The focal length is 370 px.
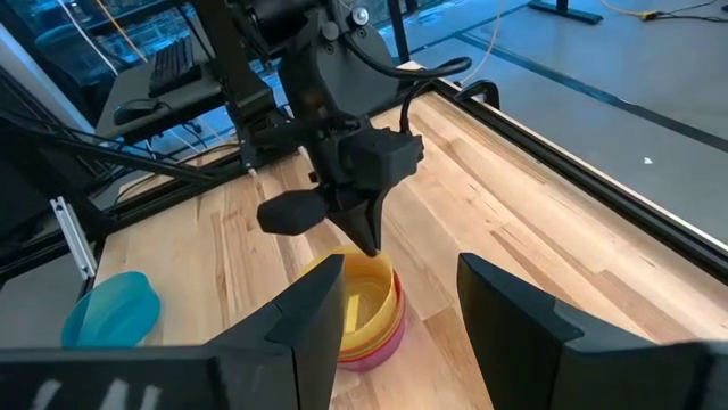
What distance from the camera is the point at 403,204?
574 millimetres

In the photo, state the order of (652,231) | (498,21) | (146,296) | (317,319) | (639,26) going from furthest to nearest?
(498,21)
(639,26)
(146,296)
(652,231)
(317,319)

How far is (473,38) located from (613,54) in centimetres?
126.0

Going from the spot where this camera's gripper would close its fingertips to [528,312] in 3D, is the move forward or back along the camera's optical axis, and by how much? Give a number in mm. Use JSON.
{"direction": "back", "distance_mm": 40}

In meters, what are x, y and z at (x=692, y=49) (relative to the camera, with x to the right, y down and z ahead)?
(2.184, -1.059, 2.489)

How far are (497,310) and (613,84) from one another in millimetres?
2942

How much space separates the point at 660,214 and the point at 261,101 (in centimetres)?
63.5

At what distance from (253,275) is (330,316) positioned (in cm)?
49.8

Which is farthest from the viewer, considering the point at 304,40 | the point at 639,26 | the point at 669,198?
the point at 639,26

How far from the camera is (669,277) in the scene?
38.6 cm

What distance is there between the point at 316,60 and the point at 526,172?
1.314 feet

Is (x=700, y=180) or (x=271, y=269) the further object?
(x=700, y=180)

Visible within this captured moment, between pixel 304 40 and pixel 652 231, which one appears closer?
pixel 304 40

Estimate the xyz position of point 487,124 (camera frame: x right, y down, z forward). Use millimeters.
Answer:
(213, -147, 672)

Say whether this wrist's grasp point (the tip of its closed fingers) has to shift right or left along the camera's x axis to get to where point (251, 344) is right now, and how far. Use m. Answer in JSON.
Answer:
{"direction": "left", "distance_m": 0.029}

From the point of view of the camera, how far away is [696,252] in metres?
0.39

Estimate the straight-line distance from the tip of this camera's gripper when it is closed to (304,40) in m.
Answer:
0.23

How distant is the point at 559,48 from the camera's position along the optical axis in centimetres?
298.6

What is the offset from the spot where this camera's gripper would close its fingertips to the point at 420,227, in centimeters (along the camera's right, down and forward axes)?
(6.1, 1.2, 42.1)

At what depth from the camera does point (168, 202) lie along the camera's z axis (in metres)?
0.74

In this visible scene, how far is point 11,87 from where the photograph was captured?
2531 millimetres

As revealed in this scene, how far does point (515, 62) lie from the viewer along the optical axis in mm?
2994

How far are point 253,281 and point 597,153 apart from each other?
6.790 feet

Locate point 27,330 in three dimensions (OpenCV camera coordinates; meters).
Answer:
(-0.553, 0.202, 0.591)

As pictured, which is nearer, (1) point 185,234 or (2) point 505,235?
(2) point 505,235

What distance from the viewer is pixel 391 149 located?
31.2cm

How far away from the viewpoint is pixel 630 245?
425 mm
